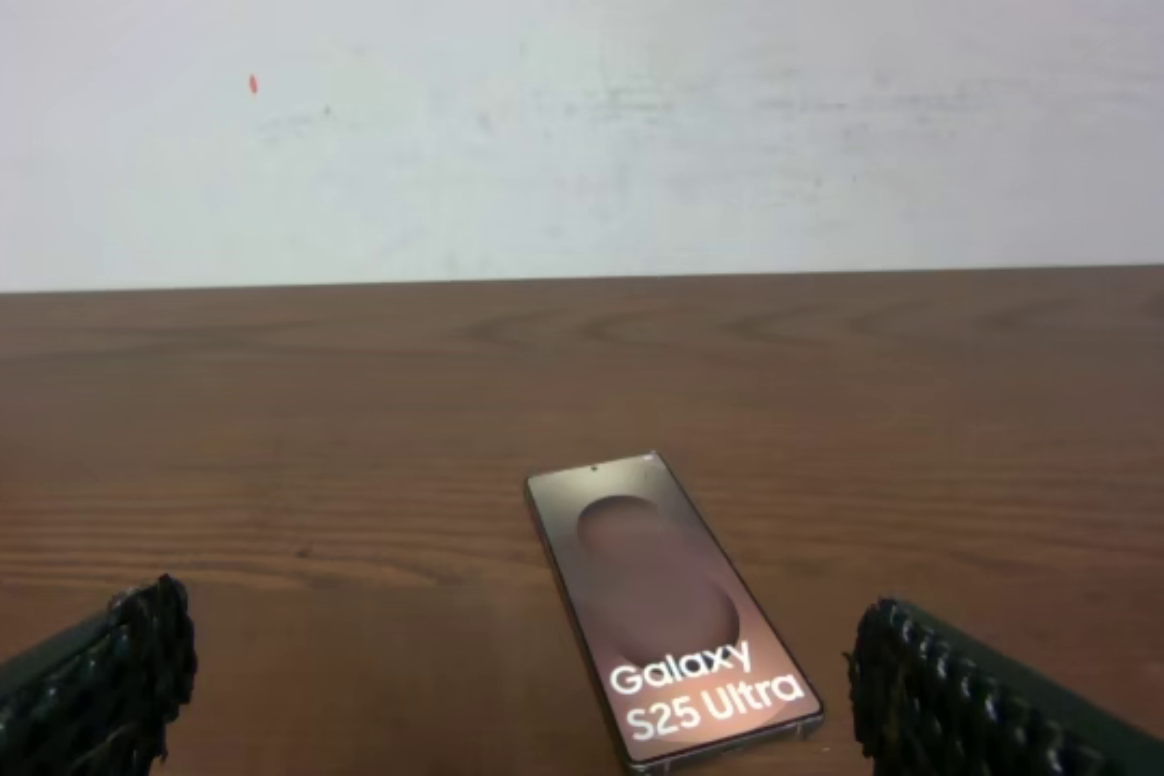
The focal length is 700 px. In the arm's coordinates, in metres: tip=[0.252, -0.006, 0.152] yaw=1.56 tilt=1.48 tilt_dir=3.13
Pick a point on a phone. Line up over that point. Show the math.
Phone: pixel (699, 677)
Spot straight below the gripper: below the image
Error right in the image ~ 0.062 m
Error up in the image ~ 0.101 m
Image right, in the arm's axes = (cos(yaw), sin(yaw)) = (cos(1.56), sin(1.56)) = (0.011, 1.000)
Image up, in the arm's axes = (-sin(yaw), cos(yaw)) = (-1.000, 0.011)
Move = error right * image right + error up * image up = 0.062 * (0.011, 1.000) + 0.101 * (-1.000, 0.011) = (-0.100, 0.063) m
Goal = tip + move = (0.252, -0.006) + (-0.100, 0.063) = (0.152, 0.057) m
Length of the move = sqrt((-0.100)**2 + 0.063**2) = 0.118 m
Lined up before the move (within 0.02 m)? 0.118 >= 0.02, so no
